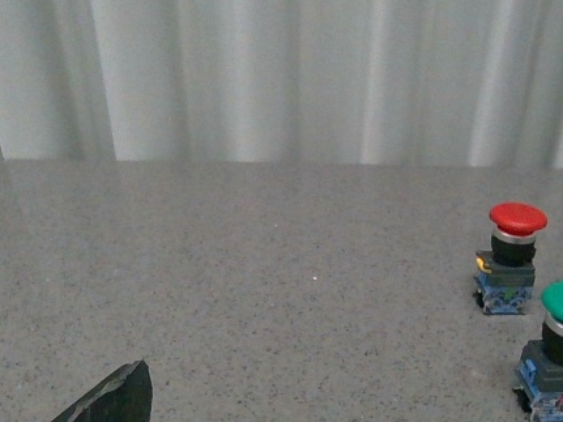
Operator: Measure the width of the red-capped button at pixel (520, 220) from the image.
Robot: 1.4in
